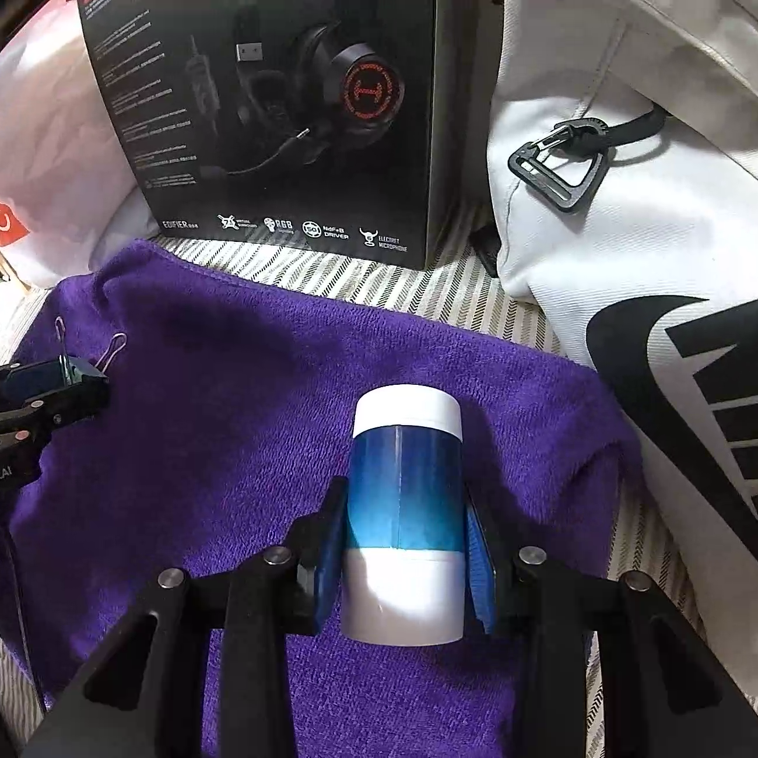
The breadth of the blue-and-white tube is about 0.034 m.
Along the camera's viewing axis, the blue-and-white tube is 0.091 m out.
